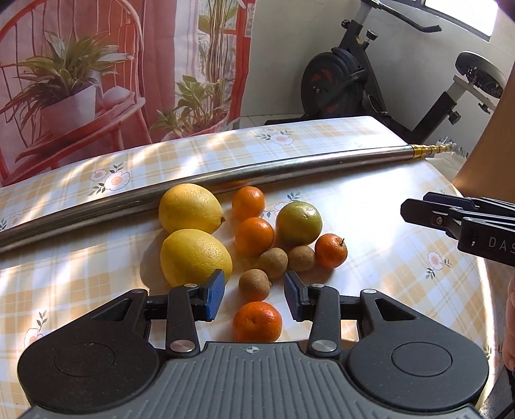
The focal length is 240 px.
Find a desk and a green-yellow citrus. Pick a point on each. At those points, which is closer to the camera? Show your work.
Desk: at (386, 226), depth ≈ 28.9 cm
Green-yellow citrus: at (298, 223), depth ≈ 23.1 cm
Compare the depths: 23.1 < 28.9
Answer: green-yellow citrus
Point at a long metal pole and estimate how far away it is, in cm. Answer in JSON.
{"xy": [257, 171], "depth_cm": 28.8}
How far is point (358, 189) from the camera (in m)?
0.329
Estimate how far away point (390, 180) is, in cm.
35.6
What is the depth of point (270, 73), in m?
1.240
